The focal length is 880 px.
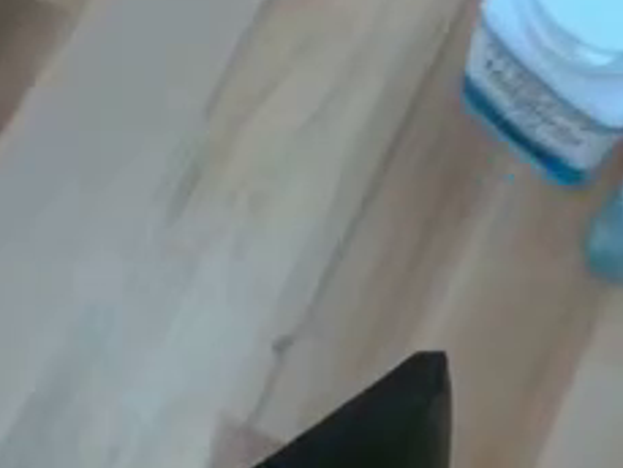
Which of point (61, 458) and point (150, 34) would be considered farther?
point (150, 34)

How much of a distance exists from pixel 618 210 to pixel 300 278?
93 millimetres

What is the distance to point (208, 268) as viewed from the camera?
260mm

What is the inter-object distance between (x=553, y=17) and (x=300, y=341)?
117 mm

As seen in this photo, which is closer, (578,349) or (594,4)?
(594,4)

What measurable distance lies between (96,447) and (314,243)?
7.8 centimetres

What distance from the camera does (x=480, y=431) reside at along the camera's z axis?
24.4 cm

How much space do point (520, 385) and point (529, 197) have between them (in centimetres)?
5.6

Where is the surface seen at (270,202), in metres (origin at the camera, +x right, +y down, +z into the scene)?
(-0.010, -0.009, 0.263)

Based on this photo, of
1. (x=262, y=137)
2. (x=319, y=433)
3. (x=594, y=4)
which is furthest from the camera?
(x=262, y=137)

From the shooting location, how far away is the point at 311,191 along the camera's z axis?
26.3 centimetres

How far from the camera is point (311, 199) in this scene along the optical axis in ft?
0.86

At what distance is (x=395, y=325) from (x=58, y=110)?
4.46 inches

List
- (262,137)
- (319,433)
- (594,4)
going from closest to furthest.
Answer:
1. (319,433)
2. (594,4)
3. (262,137)

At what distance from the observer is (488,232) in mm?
257

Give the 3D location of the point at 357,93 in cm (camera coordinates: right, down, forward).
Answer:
(1.5, -4.2, 26.9)

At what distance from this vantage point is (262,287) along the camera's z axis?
0.26 meters

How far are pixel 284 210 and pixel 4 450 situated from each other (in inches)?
3.74

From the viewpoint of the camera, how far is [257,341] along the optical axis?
0.834 ft

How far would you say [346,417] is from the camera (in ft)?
0.28

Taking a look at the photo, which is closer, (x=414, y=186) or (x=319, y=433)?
(x=319, y=433)

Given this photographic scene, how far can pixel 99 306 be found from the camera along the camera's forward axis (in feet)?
0.85

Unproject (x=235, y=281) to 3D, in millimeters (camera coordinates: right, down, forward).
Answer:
(-20, 13, 258)
